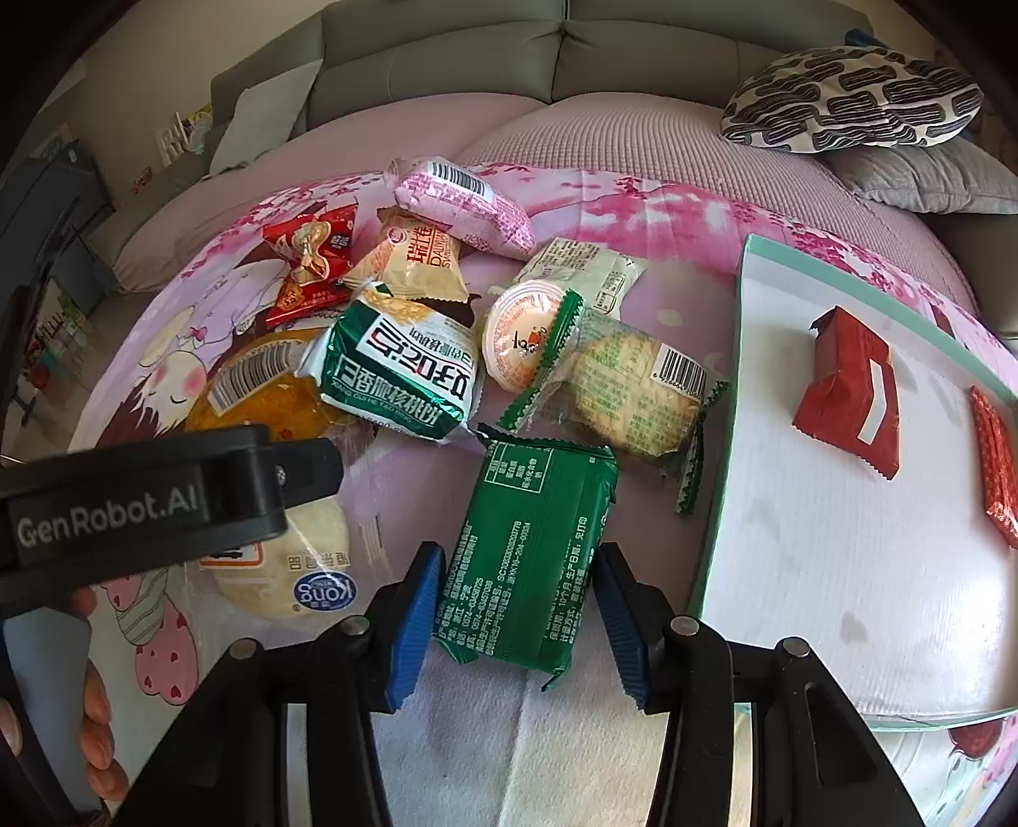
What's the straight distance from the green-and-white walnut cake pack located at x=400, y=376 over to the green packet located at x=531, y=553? 68 mm.
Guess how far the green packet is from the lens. 109 mm.
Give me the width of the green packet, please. 39 mm.
